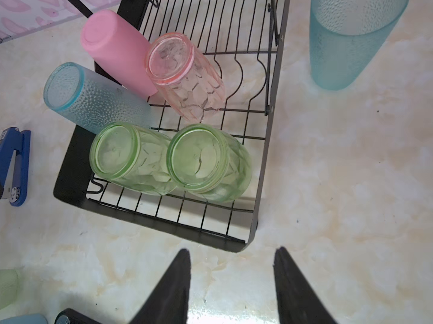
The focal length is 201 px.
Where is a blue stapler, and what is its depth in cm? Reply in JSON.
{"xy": [4, 164], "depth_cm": 38.7}
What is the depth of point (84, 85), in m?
0.23
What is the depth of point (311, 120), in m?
0.28
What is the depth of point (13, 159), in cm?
40.6
